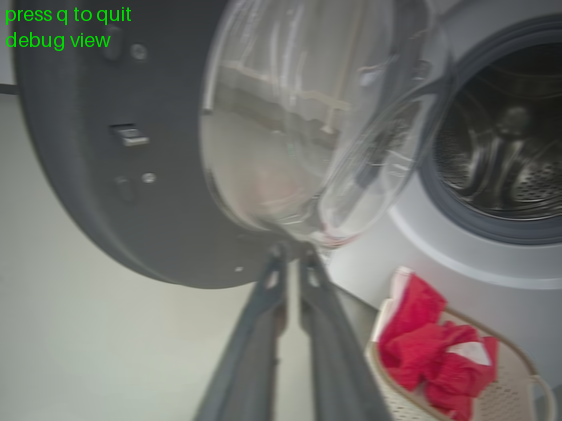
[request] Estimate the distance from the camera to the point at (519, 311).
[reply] Approx. 0.476 metres
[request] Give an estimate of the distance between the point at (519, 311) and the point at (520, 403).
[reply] Approx. 0.174 metres
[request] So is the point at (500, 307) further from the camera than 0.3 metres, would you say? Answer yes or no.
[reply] Yes
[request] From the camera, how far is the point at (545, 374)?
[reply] Approx. 0.468 metres
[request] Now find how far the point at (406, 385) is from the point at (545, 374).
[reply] Approx. 0.275 metres
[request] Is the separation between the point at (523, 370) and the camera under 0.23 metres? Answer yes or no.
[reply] No
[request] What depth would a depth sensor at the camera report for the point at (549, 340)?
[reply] Approx. 0.453 metres
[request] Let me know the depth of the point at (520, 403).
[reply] Approx. 0.464 metres
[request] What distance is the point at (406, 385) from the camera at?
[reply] Approx. 0.463 metres
